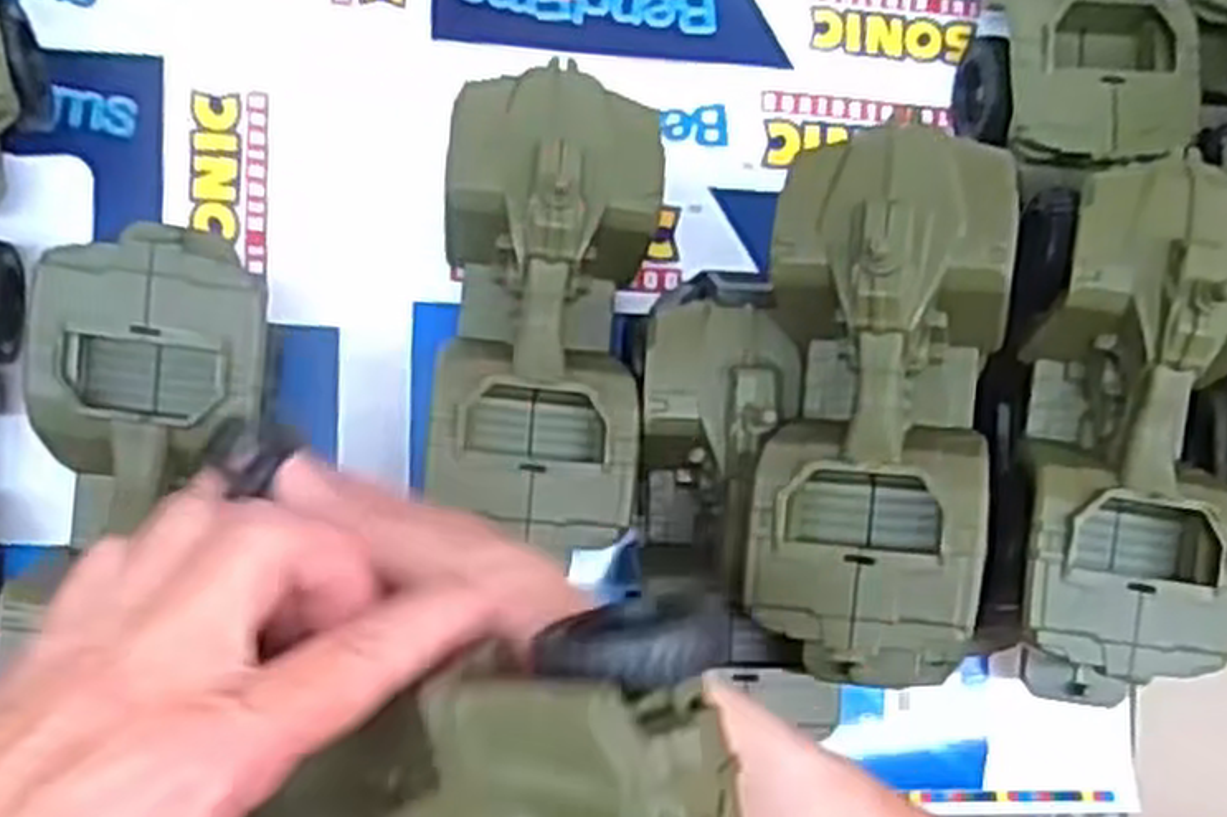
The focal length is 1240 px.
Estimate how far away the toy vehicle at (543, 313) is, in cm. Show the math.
Edges: (566, 61), (520, 539)
Actual size ≈ 18.7 cm
Apparent size = sqrt((566 - 520)^2 + (539 - 61)^2) = 480 px
Depth = focal length * actual size / apparent size = 1240 * 18.7 / 480 = 48.3 cm
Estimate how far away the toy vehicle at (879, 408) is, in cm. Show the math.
Edges: (903, 126), (850, 684)
Actual size ≈ 19.5 cm
Apparent size = sqrt((903 - 850)^2 + (684 - 126)^2) = 561 px
Depth = focal length * actual size / apparent size = 1240 * 19.5 / 561 = 43.1 cm
